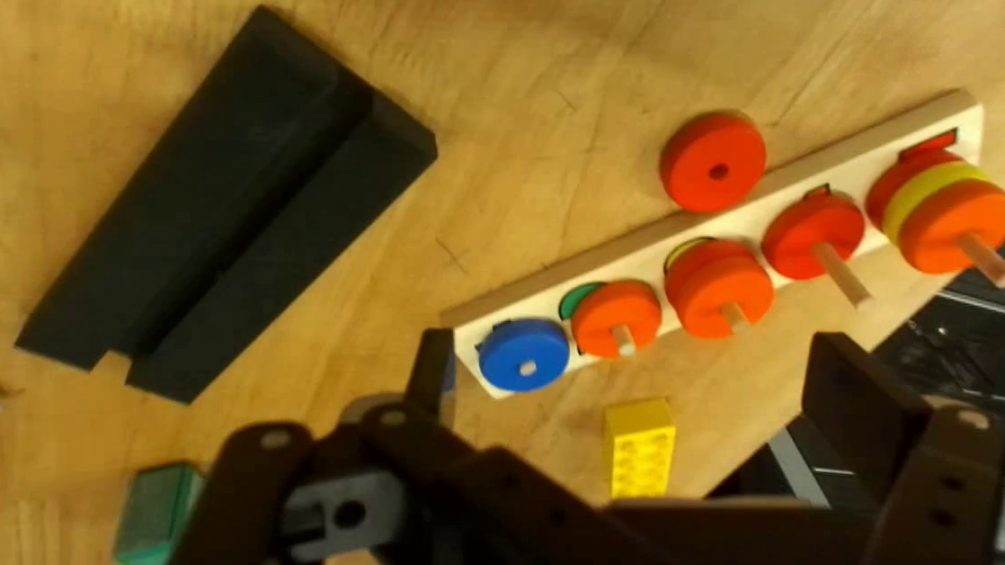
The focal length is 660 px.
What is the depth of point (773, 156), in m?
0.25
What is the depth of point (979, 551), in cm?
7.8
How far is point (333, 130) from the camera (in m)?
0.20
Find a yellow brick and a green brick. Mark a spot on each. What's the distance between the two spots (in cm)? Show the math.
Yellow brick: at (636, 421), depth ≈ 33.2 cm
Green brick: at (165, 486), depth ≈ 30.4 cm
Difference in the image plane ≈ 22.3 cm
Depth difference = 33.2 - 30.4 = 2.8 cm
Distance = √(difference in the image plane² + depth difference²) = √(22.3² + 2.8²) = 22.5 cm
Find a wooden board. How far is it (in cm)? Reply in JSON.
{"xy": [849, 165], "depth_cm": 24.4}
